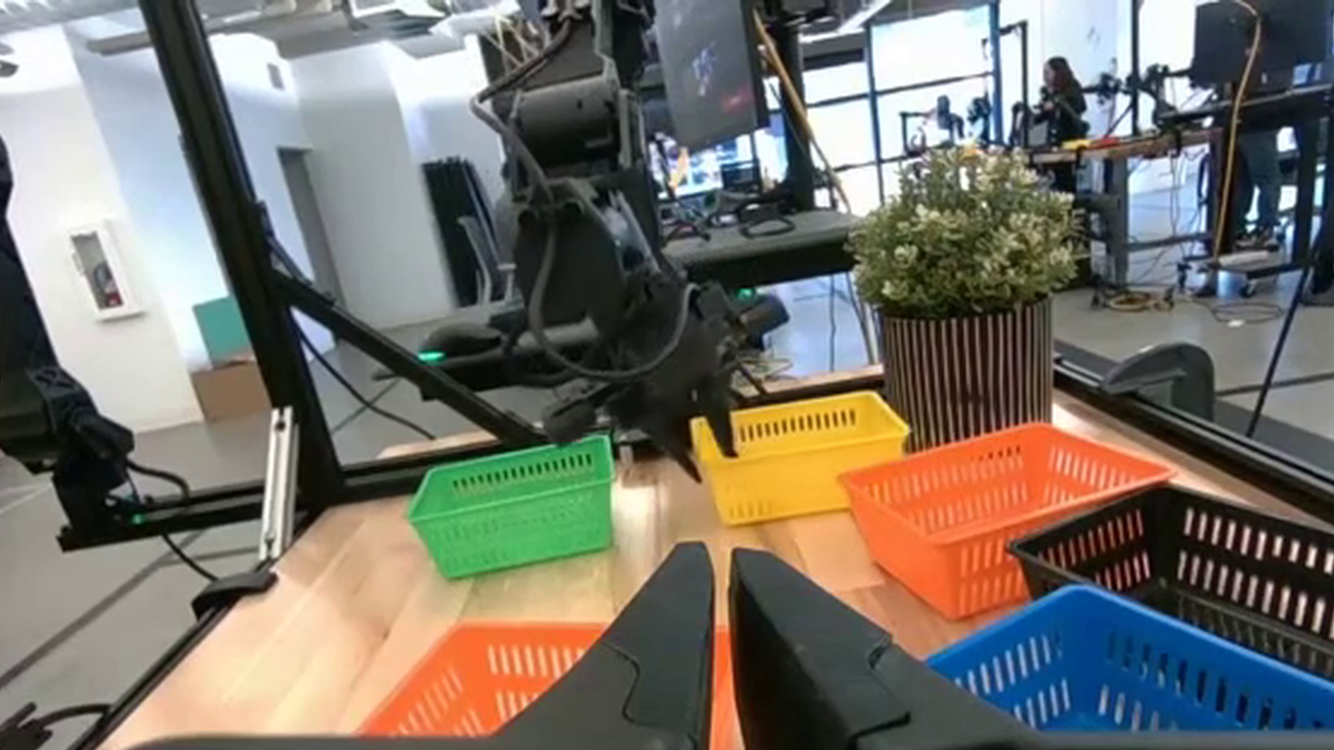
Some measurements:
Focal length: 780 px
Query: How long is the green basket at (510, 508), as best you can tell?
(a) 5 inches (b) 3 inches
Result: (a)
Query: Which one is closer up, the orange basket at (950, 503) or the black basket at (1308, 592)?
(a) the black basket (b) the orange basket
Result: (a)
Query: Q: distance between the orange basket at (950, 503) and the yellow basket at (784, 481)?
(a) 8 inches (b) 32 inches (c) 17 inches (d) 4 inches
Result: (d)
